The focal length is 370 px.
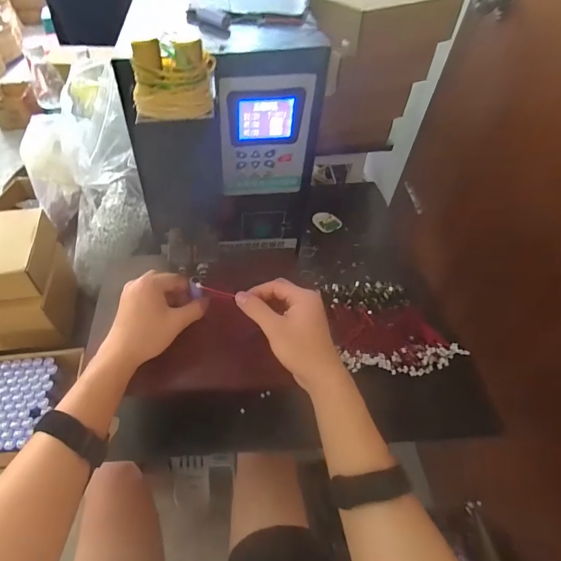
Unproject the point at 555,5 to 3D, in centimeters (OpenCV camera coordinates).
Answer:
(46.3, -47.1, 73.9)

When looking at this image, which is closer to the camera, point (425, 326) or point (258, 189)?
point (258, 189)

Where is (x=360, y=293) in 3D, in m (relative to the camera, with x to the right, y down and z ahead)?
(0.133, 0.023, 0.668)

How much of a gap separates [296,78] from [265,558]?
1.885ft

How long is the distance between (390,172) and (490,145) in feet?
2.160

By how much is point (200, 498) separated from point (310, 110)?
0.984m

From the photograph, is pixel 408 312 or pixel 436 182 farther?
pixel 436 182

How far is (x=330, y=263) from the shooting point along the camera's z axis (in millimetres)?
718

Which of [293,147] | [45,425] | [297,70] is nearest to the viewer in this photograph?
[45,425]

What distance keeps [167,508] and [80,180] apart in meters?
0.889

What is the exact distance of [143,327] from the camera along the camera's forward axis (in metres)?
0.378

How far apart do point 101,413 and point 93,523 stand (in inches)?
12.77

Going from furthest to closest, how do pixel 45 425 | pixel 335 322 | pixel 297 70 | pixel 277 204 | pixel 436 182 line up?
pixel 436 182
pixel 335 322
pixel 277 204
pixel 297 70
pixel 45 425

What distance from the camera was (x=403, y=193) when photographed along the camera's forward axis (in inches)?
50.23

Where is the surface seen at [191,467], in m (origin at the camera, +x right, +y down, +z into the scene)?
(-0.253, 0.527, 1.000)

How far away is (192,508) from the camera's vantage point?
0.962m

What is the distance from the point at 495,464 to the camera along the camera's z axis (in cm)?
87.7

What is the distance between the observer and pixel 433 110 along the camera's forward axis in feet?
3.724

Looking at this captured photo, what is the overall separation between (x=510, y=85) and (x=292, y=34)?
2.051ft

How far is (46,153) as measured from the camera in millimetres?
567

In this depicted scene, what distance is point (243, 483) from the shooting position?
1.834 feet

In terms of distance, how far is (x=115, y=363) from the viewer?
350mm
